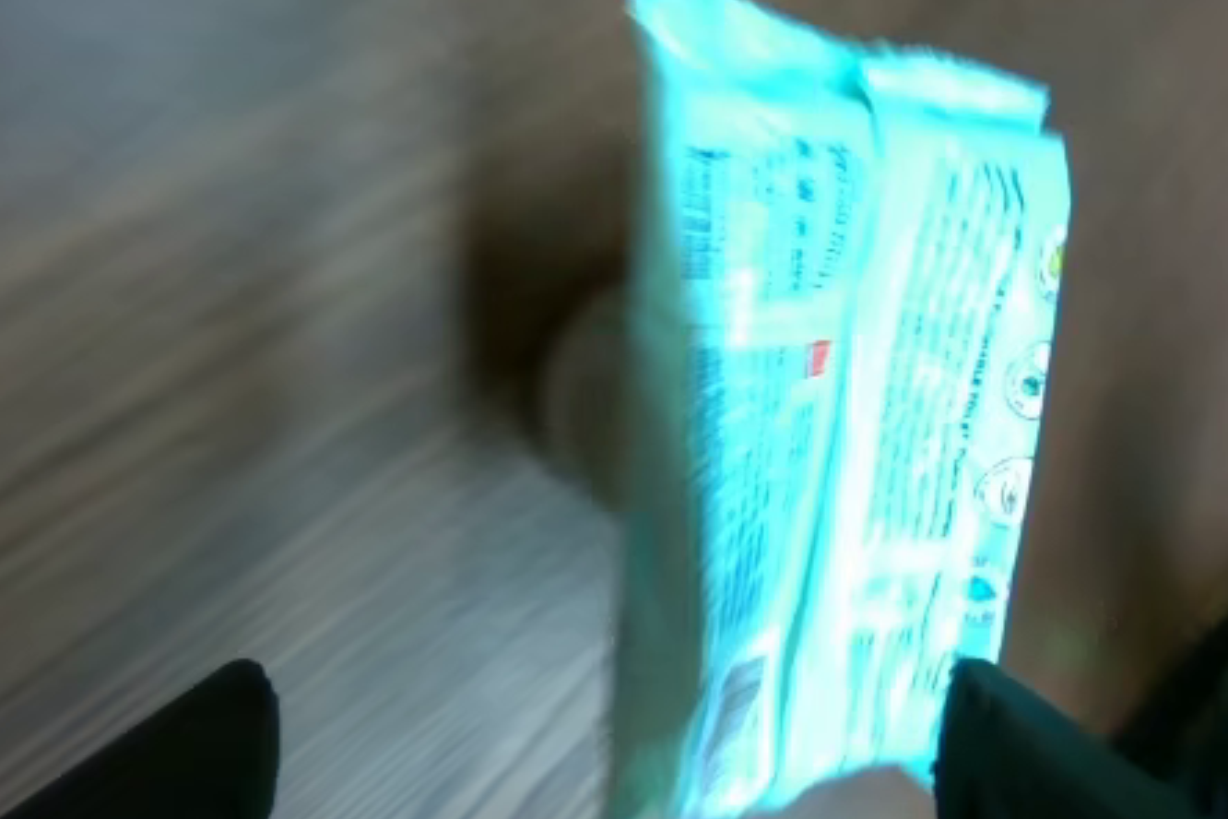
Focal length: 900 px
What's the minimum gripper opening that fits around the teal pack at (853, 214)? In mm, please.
About 65 mm

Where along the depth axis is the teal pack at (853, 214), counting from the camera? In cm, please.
About 12.3 cm

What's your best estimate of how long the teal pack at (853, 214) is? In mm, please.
About 111 mm

